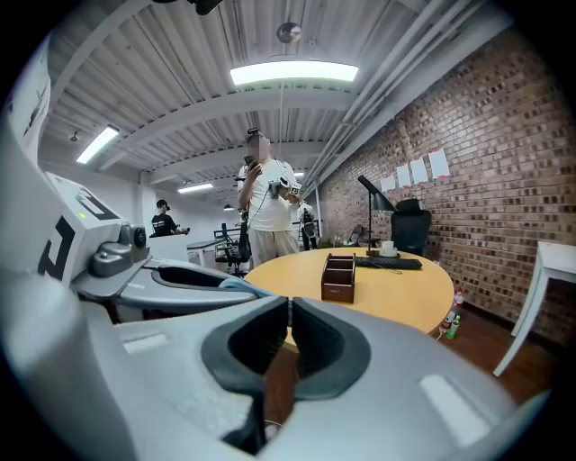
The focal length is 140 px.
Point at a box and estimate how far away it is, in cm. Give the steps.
Pixel: (337, 277)
Endpoints: (321, 277), (354, 278)
Span in pixels = √((354 − 321)² + (278 − 277)²) = 33 px
True span ≈ 10.6 cm
Depth = focal length × true span / span in pixels = 140 × 10.6 / 33 = 45.0 cm
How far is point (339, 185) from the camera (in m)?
3.51
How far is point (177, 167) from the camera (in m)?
2.91
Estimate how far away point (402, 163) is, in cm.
144.5
